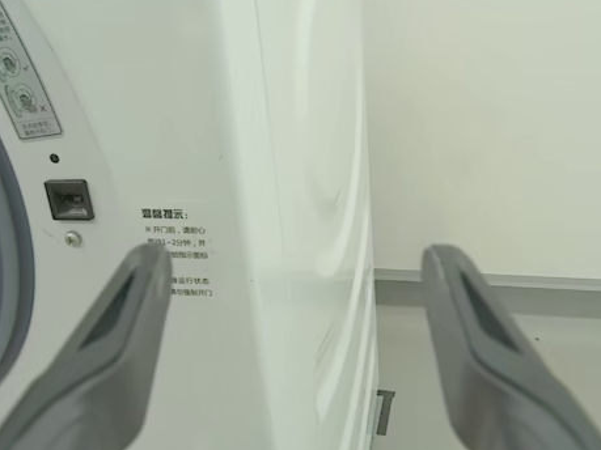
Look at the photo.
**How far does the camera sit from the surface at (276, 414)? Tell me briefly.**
The surface at (276, 414) sits about 338 millimetres away.

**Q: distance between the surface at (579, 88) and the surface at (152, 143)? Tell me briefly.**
Around 725 millimetres, point to point.

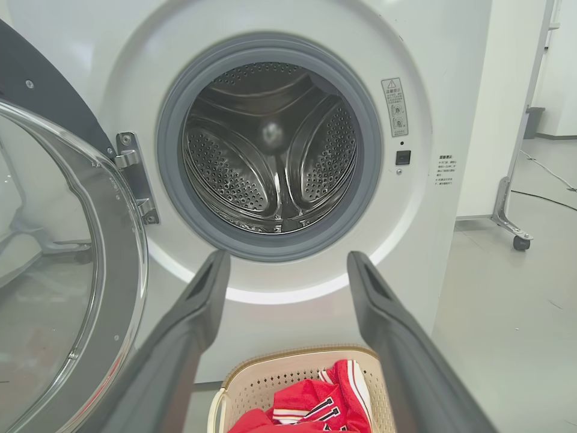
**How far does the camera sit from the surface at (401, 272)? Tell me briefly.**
The surface at (401, 272) sits about 523 millimetres away.

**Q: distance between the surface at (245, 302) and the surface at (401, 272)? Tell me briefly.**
Around 294 millimetres, point to point.

